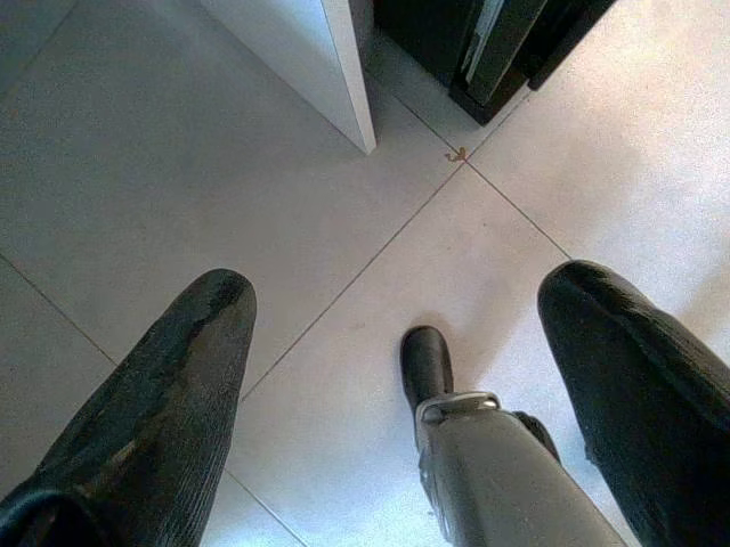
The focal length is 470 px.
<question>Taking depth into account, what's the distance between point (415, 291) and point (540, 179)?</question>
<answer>0.228 meters</answer>
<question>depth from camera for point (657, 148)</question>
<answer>0.624 meters</answer>
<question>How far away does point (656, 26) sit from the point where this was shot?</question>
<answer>0.620 meters</answer>
